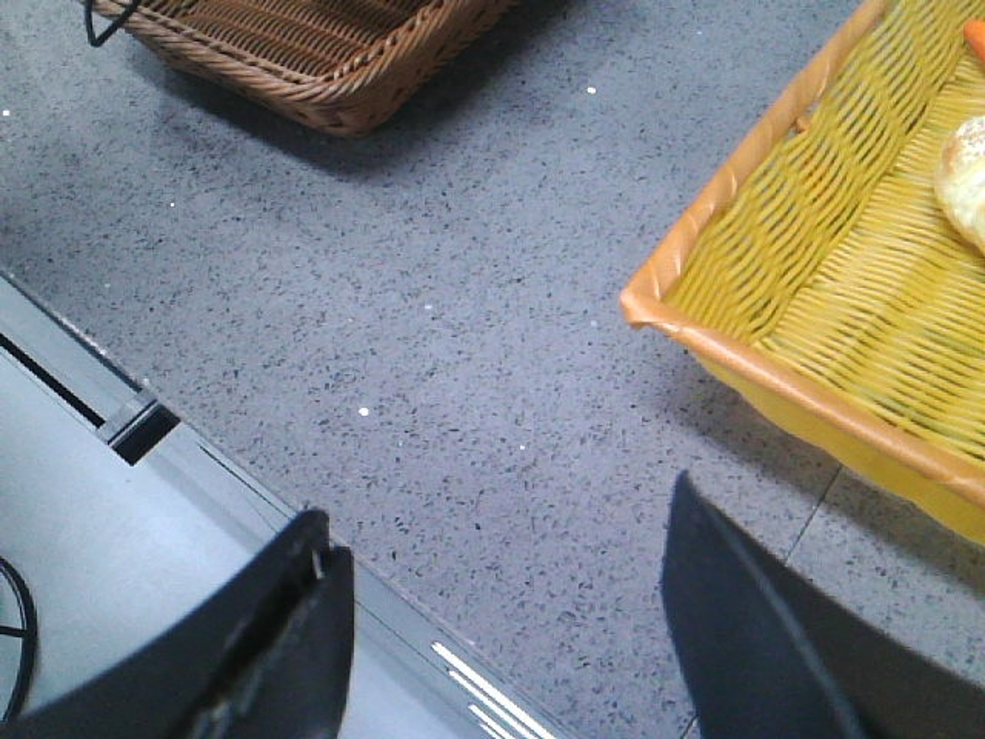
Going 10 cm along the direction the fingers point: short of the yellow woven basket located at (816, 277) still? Reply YES or NO. Answer: YES
Going 41 cm along the direction the fingers point: short of the bread roll still? Reply YES or NO. Answer: NO
Going 60 cm along the direction the fingers point: short of the carrot still? Reply YES or NO. Answer: NO
What's the left-right separation from the fingertips to the carrot (cm)? Roughly is fine. Reply in plain English. Answer: Probably 26 cm to the right.
Looking at the image, how far left or right of the fingertips is the bread roll (cm)? Roughly is fine. Reply in plain English. Answer: I'd say 20 cm to the right.
Up-down offset from the TCP line to the carrot, per the wrist camera (cm)? Roughly is fine. Reply in plain English. Answer: I'd say 9 cm up.
Checking alignment with the yellow woven basket located at (816, 277): does the arm go left or right? Reply in plain English. Answer: From what I can see, right.
